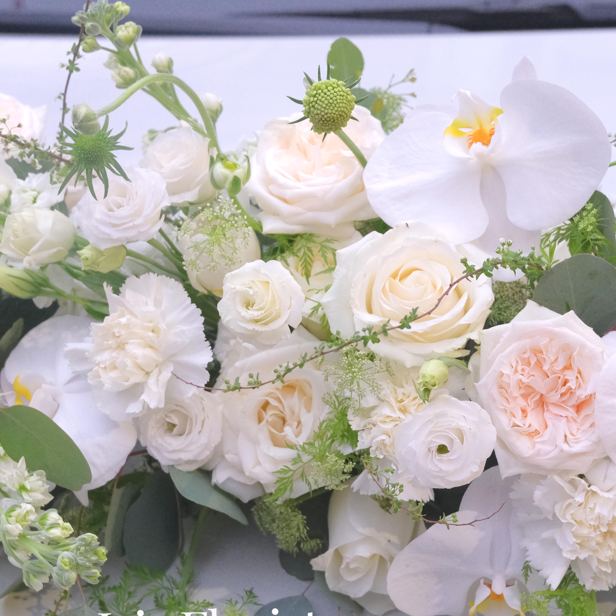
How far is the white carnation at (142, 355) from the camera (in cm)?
80.0
